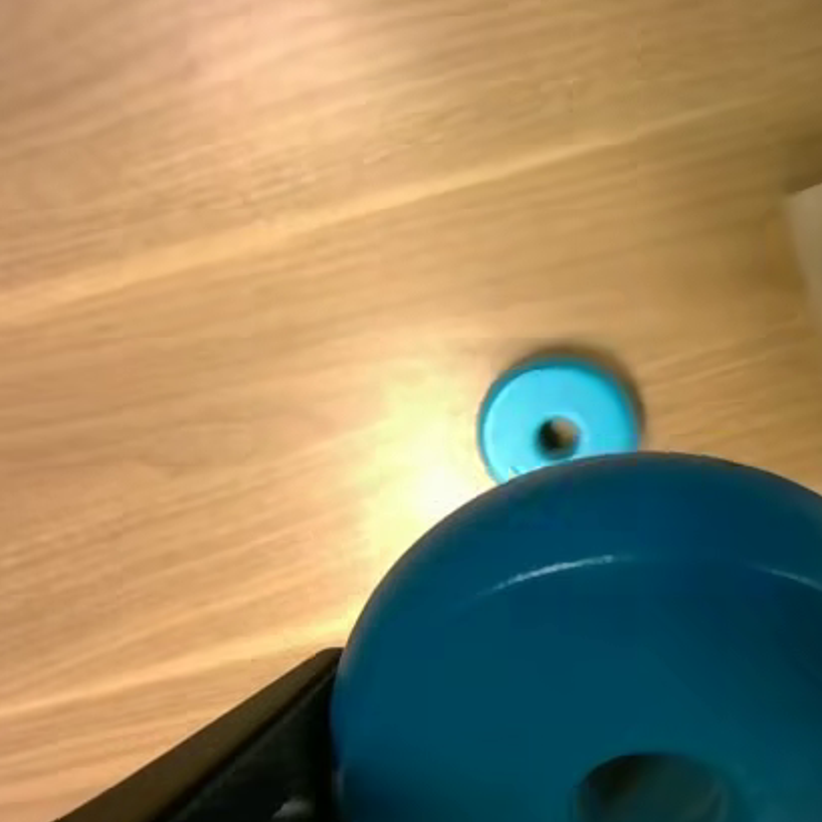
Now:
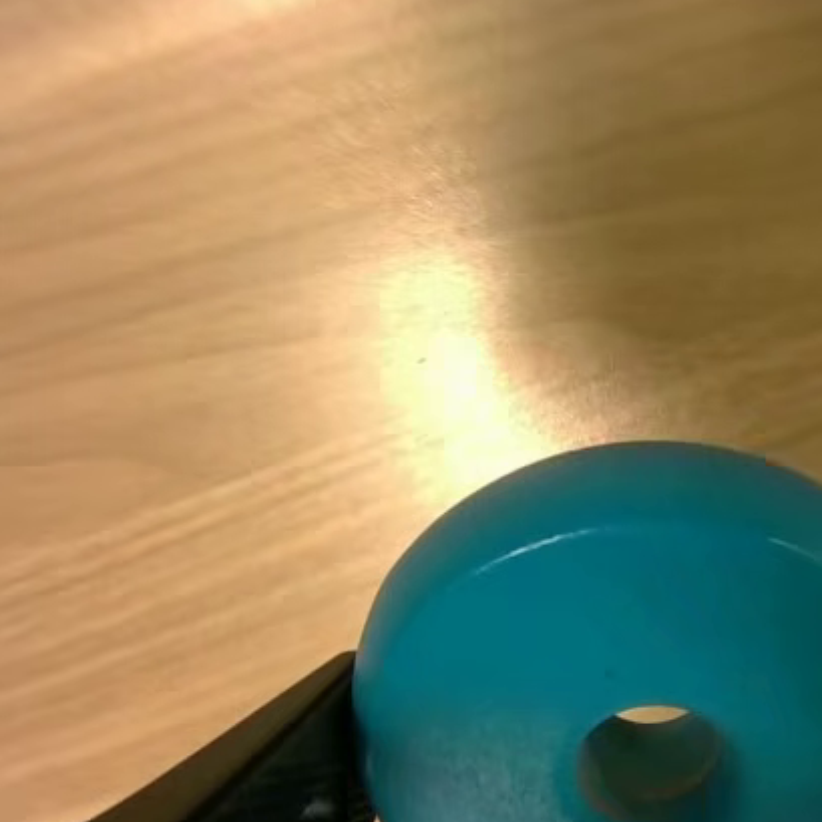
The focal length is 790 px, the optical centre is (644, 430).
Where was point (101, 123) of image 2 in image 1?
[311, 251]
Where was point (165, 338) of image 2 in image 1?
[324, 355]
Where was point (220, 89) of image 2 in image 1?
[369, 238]
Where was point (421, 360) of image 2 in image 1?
[453, 371]
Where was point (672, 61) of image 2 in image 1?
[580, 232]
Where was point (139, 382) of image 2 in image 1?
[306, 378]
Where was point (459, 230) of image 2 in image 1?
[477, 306]
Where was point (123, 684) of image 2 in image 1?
[264, 557]
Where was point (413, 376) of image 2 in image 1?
[448, 379]
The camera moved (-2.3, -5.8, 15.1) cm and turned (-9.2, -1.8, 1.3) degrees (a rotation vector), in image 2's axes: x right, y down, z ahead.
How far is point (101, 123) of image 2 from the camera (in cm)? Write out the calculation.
In image 1: (311, 251)
Lens distortion: too large to triangulate
Depth by eye: about 14.2 cm
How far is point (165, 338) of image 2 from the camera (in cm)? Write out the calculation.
In image 1: (324, 355)
Lens distortion: small
Without the rotation = (324, 355) rotated by (9.2, 1.8, -1.3) degrees = (341, 233)
Parallax in x = 341 - 165 = 176 px
Pixels from centre = 341 - 644 = -303 px
Depth = (focal length * move right - pixels from centre * move ahead) / parallax = (790 * (-2.3) - (-303) * 15.1) / 176 = (-1817 - (-4575.3)) / 176 = 2758.3 / 176 = 15.7 cm
